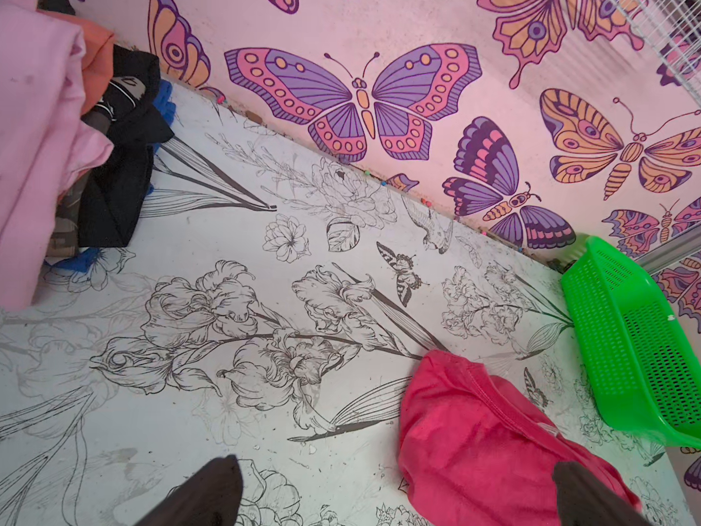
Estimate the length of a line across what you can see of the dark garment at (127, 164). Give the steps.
True size ≈ 17.9 cm
Edge pixels: (115, 246), (144, 52)
Size in the image = √((144 - 115)² + (246 - 52)²) = 196 px
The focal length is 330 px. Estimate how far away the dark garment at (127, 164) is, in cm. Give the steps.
Distance from the camera = focal length · true size / size in the image = 330 · 17.9 / 196 = 30.1 cm
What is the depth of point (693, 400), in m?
0.613
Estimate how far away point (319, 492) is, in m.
0.284
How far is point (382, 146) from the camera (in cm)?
51.5
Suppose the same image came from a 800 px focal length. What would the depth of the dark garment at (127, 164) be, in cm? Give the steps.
Distance from the camera = focal length · true size / size in the image = 800 · 17.9 / 196 = 73.1 cm
